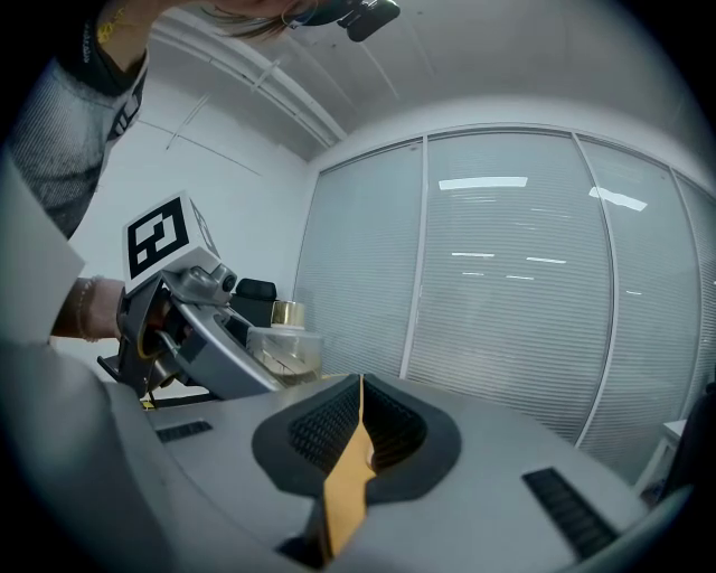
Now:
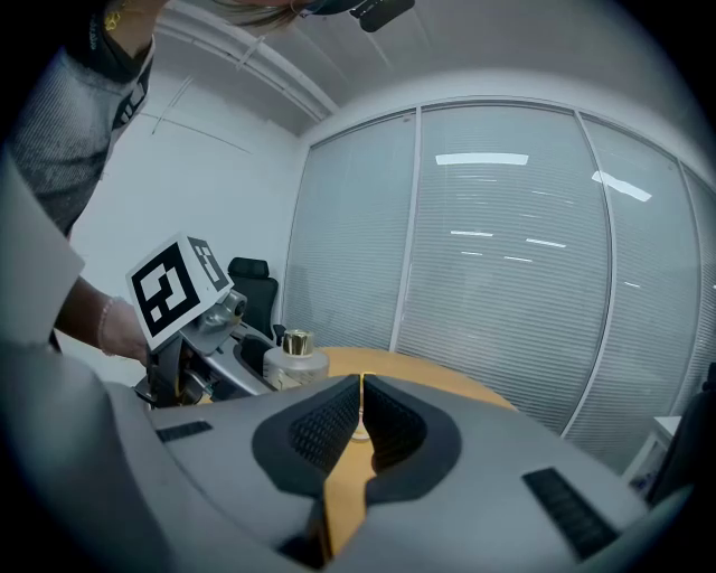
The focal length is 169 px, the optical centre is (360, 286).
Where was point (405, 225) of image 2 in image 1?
[412, 250]
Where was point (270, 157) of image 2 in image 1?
[278, 180]
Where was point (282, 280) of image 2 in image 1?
[288, 302]
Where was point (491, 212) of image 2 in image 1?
[495, 235]
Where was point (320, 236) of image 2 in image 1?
[328, 260]
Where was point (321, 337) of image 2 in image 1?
[328, 361]
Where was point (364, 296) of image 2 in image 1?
[372, 319]
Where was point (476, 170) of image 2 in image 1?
[478, 196]
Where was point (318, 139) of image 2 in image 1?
[327, 165]
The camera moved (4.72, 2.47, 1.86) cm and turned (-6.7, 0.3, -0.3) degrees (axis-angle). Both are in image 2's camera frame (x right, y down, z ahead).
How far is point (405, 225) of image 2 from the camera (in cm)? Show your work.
Same point in image 1: (412, 250)
Lens distortion: small
Corrected for the turn = (412, 250) rotated by (6.7, -0.3, 0.3) degrees = (413, 229)
Shift in x = 413 - 405 = 8 px, too small to triangulate
Depth by eye ≈ 90.3 cm
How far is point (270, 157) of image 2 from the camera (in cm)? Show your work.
Same point in image 1: (278, 180)
Lens distortion: too large to triangulate
Depth by eye ≈ 132.0 cm
